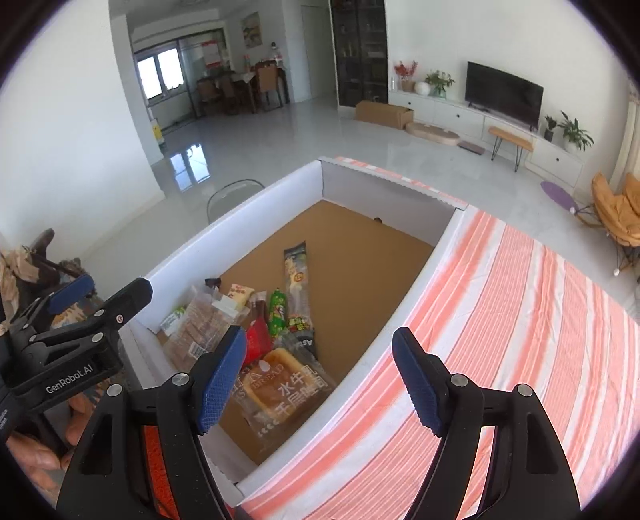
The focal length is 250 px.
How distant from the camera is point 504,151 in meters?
1.756

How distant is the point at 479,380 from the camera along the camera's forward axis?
0.786 feet

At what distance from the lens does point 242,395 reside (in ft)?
0.787

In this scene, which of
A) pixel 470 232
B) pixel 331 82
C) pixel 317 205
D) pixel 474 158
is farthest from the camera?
pixel 331 82

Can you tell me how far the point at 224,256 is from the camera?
40.2cm

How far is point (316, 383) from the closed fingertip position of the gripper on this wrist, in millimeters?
137

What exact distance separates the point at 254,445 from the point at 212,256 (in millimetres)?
291

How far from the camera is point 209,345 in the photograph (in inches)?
11.73

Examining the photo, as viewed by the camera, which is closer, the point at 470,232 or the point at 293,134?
the point at 470,232

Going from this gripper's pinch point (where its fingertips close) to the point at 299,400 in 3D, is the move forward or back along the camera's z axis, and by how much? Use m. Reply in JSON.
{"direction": "forward", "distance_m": 0.091}

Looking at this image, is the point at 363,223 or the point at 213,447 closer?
the point at 213,447

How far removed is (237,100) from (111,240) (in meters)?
3.169

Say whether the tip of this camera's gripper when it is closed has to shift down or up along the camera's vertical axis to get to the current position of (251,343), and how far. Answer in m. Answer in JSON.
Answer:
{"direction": "down", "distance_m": 0.049}

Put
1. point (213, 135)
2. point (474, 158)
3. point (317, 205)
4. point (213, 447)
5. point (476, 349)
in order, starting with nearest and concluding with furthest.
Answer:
point (213, 447) < point (476, 349) < point (317, 205) < point (474, 158) < point (213, 135)

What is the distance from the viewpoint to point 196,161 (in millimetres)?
2244

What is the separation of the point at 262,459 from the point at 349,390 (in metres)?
0.150

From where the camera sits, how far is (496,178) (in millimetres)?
1586

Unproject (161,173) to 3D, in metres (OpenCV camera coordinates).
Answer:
(-1.684, -0.975, 2.175)

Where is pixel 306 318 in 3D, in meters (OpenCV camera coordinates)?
(-0.014, 0.075, 0.333)

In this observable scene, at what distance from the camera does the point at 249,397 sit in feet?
0.768

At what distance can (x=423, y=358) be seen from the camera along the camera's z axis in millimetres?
83

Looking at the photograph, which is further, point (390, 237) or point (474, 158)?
point (474, 158)

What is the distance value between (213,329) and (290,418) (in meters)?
0.159

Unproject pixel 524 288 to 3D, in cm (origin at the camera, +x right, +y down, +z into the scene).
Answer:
(36.2, 4.4, 31.7)

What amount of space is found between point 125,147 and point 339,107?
2749mm

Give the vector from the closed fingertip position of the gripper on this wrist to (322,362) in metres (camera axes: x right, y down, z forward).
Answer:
(0.006, 0.087, 0.162)

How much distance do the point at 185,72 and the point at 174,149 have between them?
7.619 ft
